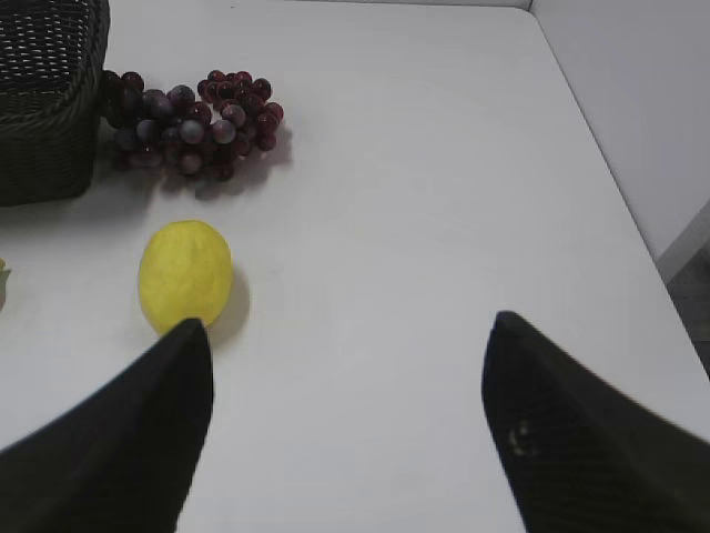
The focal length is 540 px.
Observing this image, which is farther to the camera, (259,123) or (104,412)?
(259,123)

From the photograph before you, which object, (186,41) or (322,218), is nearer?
(322,218)

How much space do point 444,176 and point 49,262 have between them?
33.1cm

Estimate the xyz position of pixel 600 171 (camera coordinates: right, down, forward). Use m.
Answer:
(0.223, -0.068, 0.501)

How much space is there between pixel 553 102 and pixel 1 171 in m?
0.500

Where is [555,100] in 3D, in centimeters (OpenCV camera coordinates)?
(20.5, -15.1, 56.9)

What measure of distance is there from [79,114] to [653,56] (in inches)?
17.69

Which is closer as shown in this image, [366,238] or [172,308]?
[172,308]

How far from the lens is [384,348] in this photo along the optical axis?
38.3 cm

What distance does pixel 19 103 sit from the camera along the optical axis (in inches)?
20.31

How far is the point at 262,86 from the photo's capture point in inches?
18.89

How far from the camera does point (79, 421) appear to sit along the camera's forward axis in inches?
3.03

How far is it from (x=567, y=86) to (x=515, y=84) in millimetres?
57

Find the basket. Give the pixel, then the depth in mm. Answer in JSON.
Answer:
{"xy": [44, 123], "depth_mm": 367}

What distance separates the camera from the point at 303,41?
615 mm

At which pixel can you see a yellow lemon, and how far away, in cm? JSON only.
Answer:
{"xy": [185, 277], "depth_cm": 35.0}

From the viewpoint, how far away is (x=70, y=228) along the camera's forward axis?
44.2 cm

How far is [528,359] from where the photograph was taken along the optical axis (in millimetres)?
100

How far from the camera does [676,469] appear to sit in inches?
2.67
